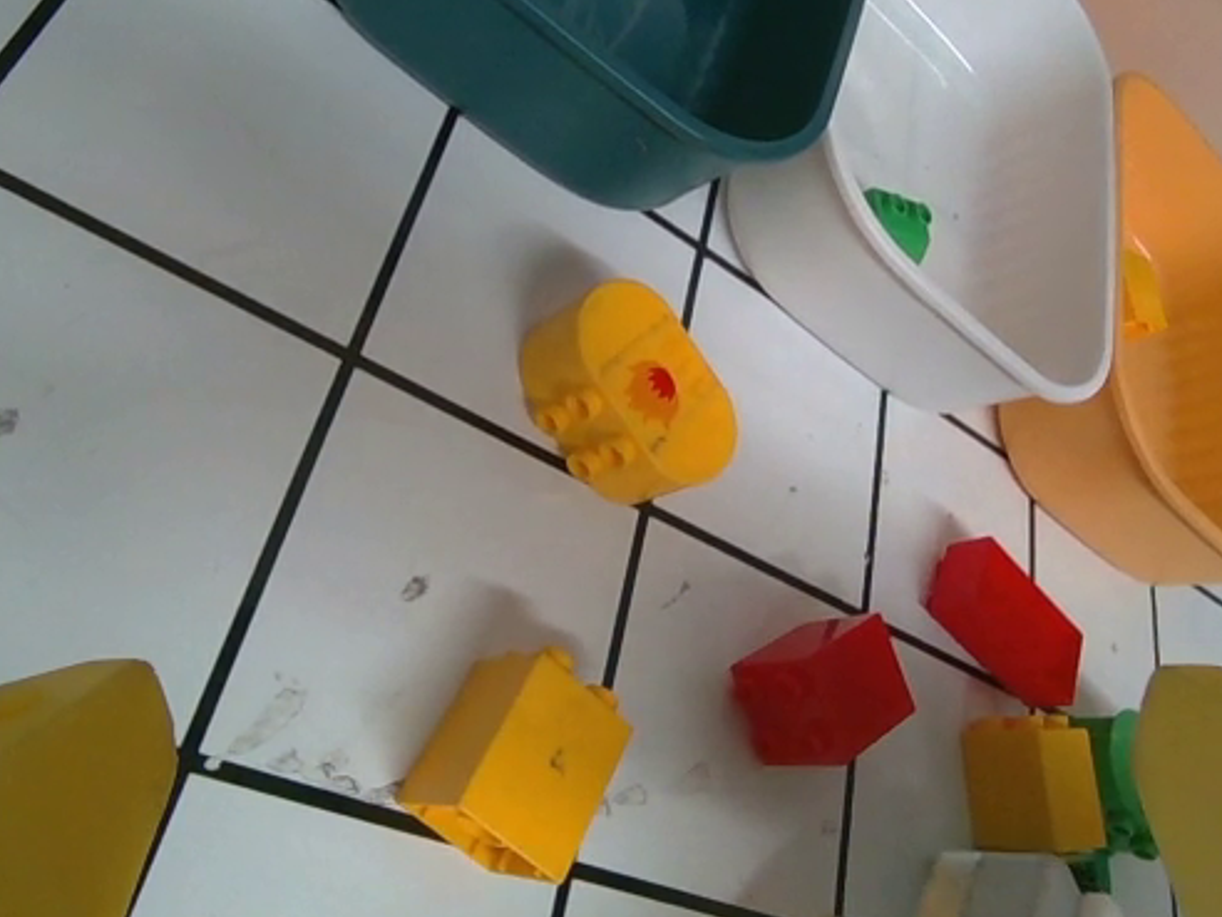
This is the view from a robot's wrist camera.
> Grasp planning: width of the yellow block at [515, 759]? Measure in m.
~0.043 m.
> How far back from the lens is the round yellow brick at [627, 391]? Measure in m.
~0.267 m.
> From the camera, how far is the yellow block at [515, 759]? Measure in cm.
~21.4 cm.
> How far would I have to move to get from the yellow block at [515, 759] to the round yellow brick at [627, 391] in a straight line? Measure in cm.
~9.7 cm.
